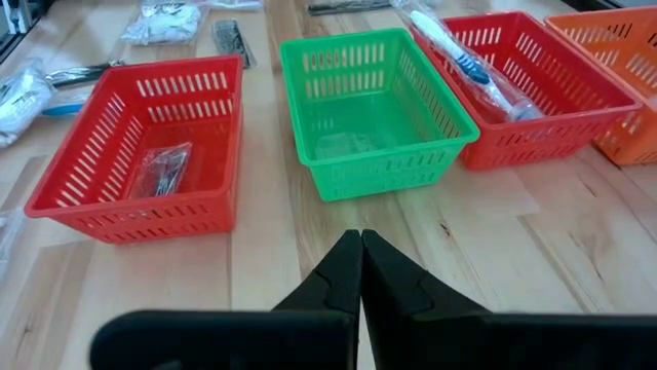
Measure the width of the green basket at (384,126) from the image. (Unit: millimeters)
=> 112 mm
